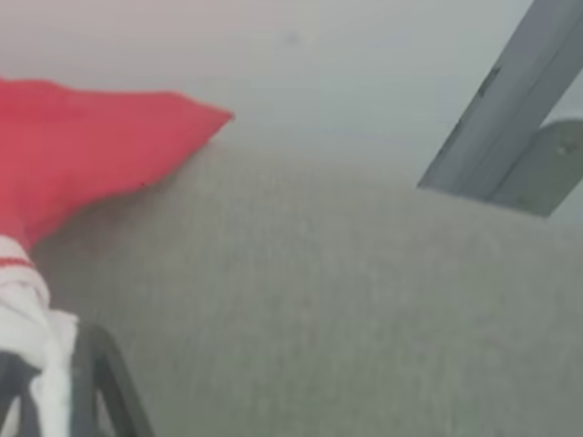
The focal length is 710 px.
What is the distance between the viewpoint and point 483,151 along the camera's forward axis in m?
0.49

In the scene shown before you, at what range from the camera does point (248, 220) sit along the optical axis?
0.28 metres

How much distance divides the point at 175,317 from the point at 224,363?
0.02 metres

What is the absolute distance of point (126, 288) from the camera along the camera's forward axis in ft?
0.80

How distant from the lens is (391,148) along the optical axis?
49.1 cm

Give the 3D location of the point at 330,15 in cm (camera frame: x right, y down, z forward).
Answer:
(2.0, -11.0, 41.5)

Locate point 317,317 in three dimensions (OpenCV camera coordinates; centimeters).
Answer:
(0.8, 3.4, 26.3)

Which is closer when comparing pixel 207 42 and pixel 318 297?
pixel 318 297

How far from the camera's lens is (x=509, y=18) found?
42.0 cm

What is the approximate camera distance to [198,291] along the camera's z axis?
25.3 cm

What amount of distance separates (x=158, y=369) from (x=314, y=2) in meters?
0.25

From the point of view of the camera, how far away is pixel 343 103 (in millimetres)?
462

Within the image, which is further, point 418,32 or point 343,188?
point 418,32

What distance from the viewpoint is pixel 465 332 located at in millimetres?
282

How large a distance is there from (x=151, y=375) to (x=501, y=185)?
0.35 meters

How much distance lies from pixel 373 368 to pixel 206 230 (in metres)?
0.07

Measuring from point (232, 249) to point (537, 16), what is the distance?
23.6cm

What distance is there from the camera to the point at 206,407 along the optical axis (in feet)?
0.74

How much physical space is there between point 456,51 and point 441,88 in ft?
0.09

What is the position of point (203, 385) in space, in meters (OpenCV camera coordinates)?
(-0.027, 0.053, 0.230)

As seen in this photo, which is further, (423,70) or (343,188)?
(423,70)
